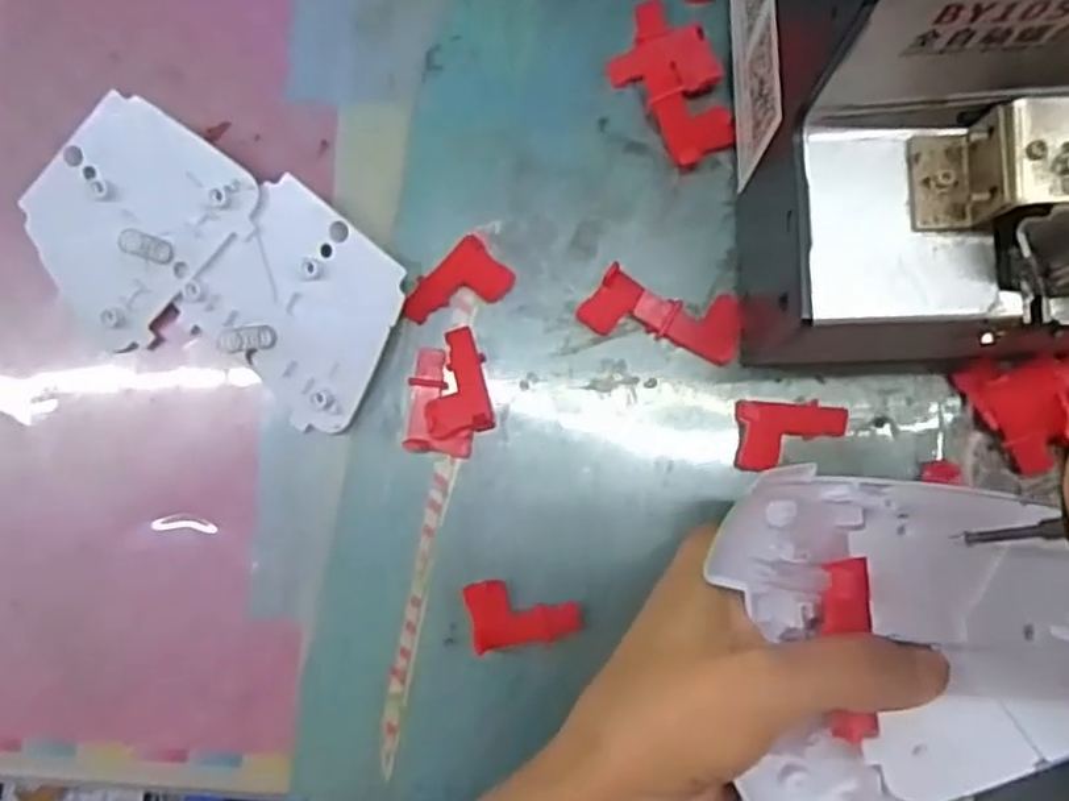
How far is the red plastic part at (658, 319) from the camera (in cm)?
30.2
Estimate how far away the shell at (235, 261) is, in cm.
30.1
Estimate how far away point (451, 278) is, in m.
0.30
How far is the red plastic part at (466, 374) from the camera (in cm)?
30.0
